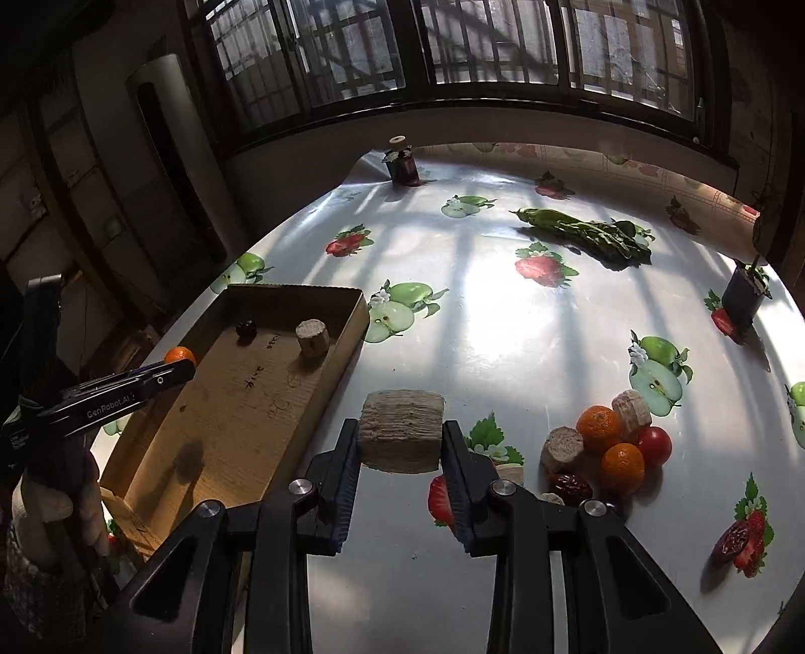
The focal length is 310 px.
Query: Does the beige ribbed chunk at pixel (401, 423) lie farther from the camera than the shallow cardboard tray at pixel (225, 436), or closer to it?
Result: closer
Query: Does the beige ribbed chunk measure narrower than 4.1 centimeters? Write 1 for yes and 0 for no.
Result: 1
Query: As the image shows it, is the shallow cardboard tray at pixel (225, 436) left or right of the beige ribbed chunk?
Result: left
